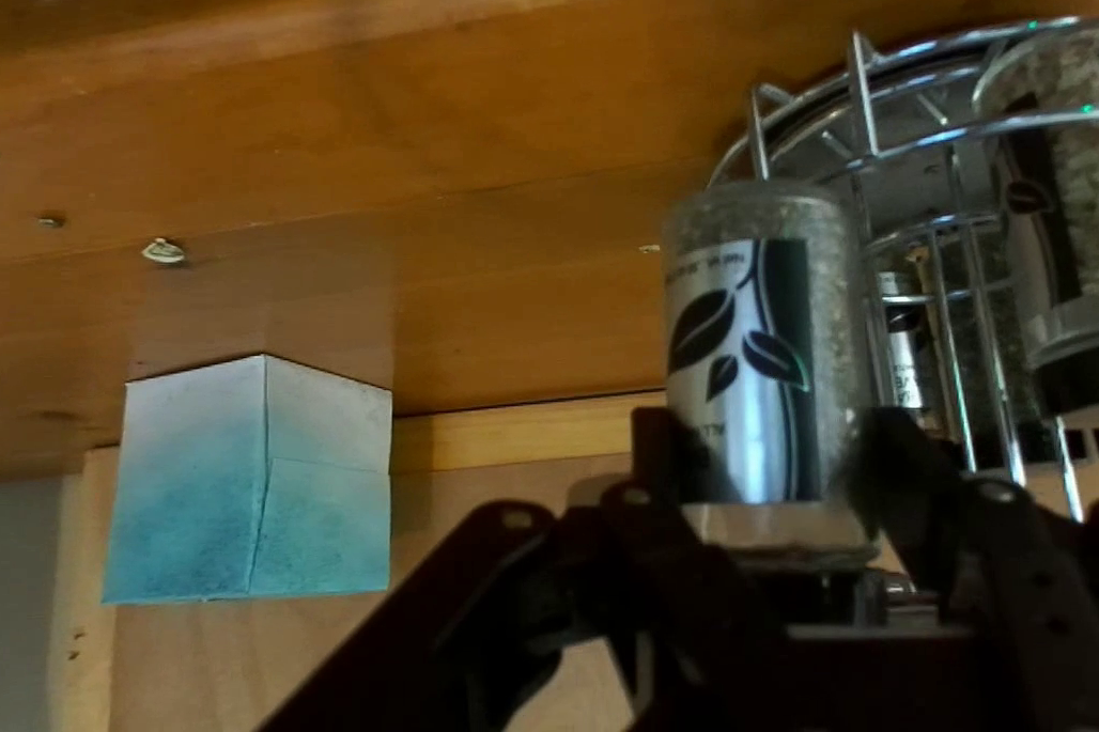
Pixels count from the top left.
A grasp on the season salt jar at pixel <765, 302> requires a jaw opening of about 4.1 centimeters.
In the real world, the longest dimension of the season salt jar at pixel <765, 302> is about 7.2 centimeters.
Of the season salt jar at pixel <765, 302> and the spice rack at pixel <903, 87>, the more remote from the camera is the spice rack.
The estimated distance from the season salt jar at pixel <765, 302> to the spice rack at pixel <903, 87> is 8.7 centimeters.
